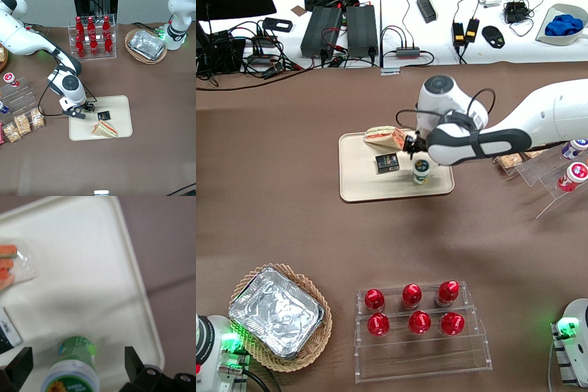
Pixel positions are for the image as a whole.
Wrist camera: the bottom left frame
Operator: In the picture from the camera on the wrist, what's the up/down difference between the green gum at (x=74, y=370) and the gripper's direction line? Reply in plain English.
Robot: Shift 3 mm down to line up.
